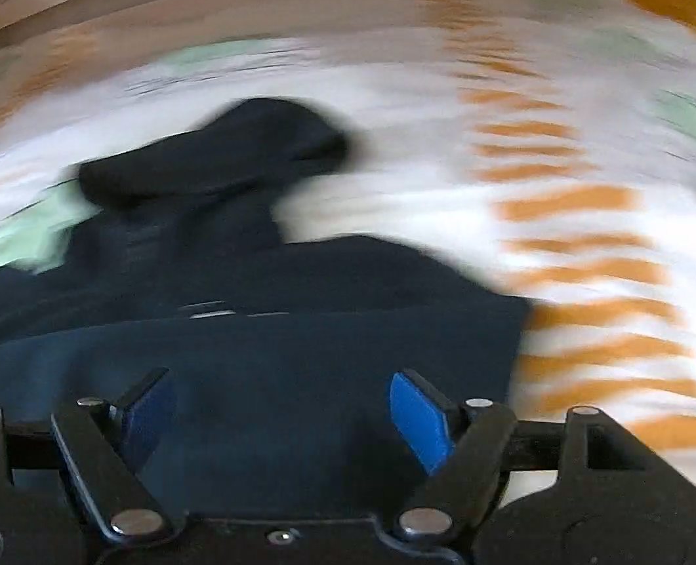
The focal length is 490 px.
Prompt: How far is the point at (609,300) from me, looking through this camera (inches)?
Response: about 9.2 in

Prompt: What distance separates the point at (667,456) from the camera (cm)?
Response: about 16.3 cm

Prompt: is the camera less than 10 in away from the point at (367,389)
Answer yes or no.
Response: yes

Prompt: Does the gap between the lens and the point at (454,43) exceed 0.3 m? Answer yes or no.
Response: yes

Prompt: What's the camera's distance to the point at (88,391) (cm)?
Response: about 21.8 cm

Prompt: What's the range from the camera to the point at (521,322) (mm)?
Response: about 216 mm

